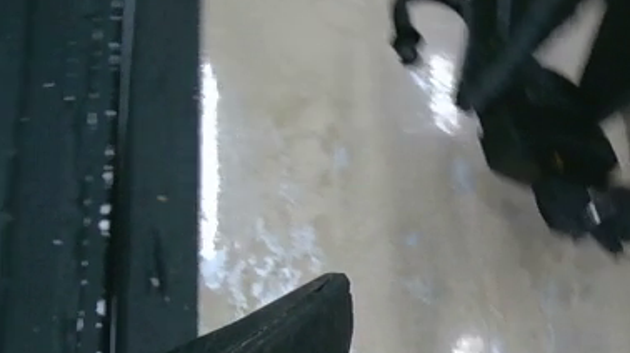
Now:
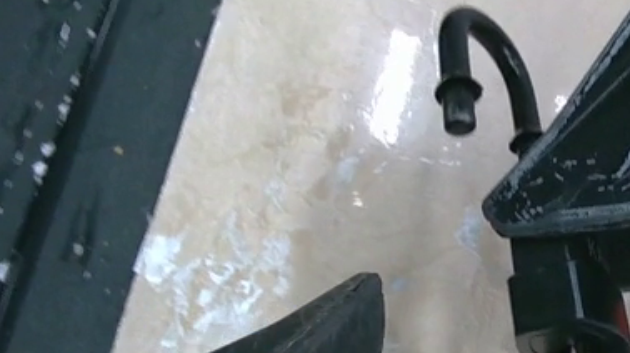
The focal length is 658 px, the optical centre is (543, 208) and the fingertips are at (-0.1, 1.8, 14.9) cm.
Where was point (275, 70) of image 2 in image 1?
[261, 97]
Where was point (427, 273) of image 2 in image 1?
[436, 222]
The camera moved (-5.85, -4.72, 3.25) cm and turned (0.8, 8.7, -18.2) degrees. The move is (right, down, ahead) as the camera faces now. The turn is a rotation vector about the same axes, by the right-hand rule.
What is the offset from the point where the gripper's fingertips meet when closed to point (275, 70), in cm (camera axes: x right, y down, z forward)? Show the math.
Same point in image 1: (261, 97)
Lens distortion: small
With the camera's turn undone = (261, 97) rotated by (-0.8, -8.7, 18.2) degrees = (189, -7)
Shift in x = 189 − 275 = -86 px
Pixels from centre = 189 − 543 = -354 px
Depth = (focal length × move right − pixels from centre × move ahead) / shift = (658 × (-5.85) − (-354) × 3.25) / (-86) = (-3849.3 − (-1150.5)) / (-86) = -2698.8 / (-86) = 31.4 cm
Right of the camera = (x − centre x) × depth / focal length = (275 − 543) × 31.4 / 658 = -12.8 cm
Down from the camera = (y − centre y) × depth / focal length = (70 − 208) × 31.4 / 658 = -6.6 cm
From the fingertips = (right, down, depth) − fingertips = (-12.8, -6.6, 31.4) − (-0.1, 1.8, 14.9) = (-12.7, -8.4, 16.5) cm
Between the fingers? no
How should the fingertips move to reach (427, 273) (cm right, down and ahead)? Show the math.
Same point in image 1: (436, 222)
Lens distortion: small
With the camera's turn undone = (436, 222) rotated by (-0.8, -8.7, 18.2) degrees = (331, 180)
Shift in x = 331 − 427 = -96 px
Pixels from centre = 331 − 543 = -212 px
Depth = (focal length × move right − pixels from centre × move ahead) / shift = (658 × (-5.85) − (-212) × 3.25) / (-96) = (-3849.3 − (-689)) / (-96) = -3160.3 / (-96) = 32.9 cm
Right of the camera = (x − centre x) × depth / focal length = (427 − 543) × 32.9 / 658 = -5.8 cm
Down from the camera = (y − centre y) × depth / focal length = (273 − 208) × 32.9 / 658 = 3.2 cm
From the fingertips = (right, down, depth) − fingertips = (-5.8, 3.2, 32.9) − (-0.1, 1.8, 14.9) = (-5.7, 1.4, 18.0) cm
Between the fingers? no
